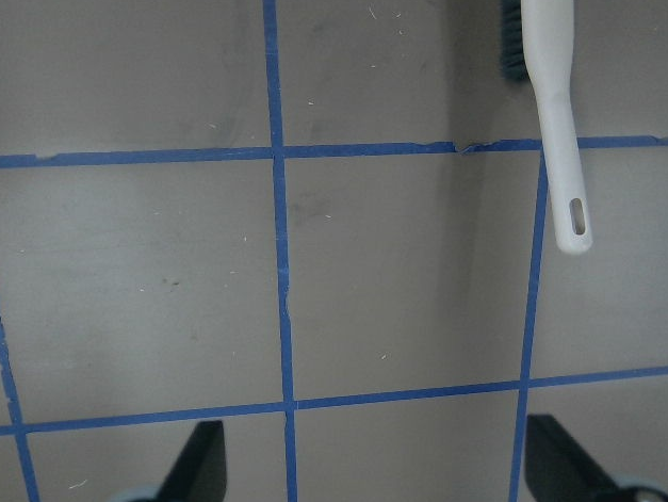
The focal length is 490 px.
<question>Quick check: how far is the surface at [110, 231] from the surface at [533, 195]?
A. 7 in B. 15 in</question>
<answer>B</answer>
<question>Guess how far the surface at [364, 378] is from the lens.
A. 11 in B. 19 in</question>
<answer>B</answer>
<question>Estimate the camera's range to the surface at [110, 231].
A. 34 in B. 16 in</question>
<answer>B</answer>
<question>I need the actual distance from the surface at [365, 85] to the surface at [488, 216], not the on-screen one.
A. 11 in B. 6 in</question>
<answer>B</answer>
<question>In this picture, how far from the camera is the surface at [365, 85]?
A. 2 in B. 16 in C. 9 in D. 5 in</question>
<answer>B</answer>
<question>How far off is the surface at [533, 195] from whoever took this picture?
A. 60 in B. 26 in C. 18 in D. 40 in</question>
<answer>C</answer>
